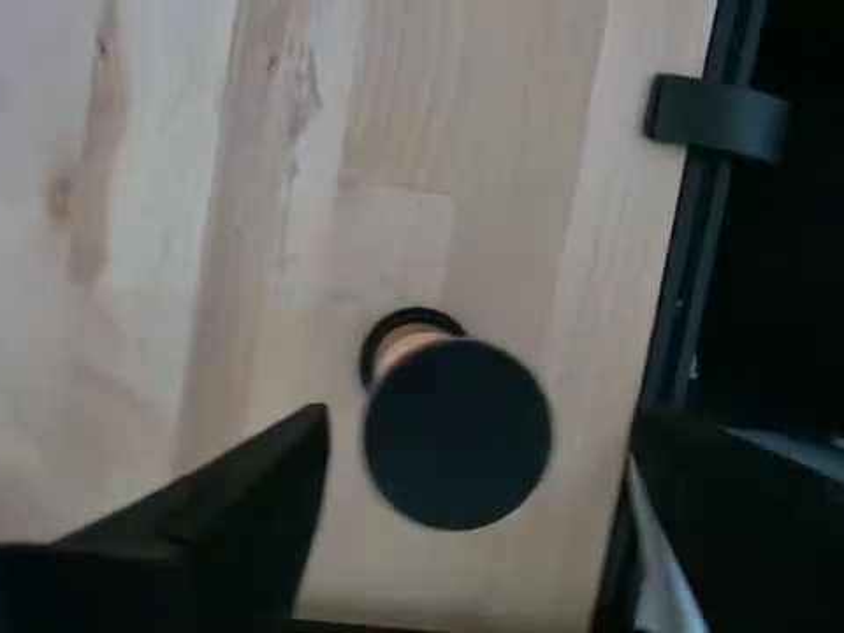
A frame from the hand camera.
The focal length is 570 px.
Give the pixel coordinates of a black round disc. (Use 'skip' if it's out of view.)
(458, 438)
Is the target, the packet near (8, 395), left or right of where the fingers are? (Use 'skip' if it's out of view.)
skip
Locate a black frame rail with one point. (Use 'skip' if it's out of view.)
(686, 264)
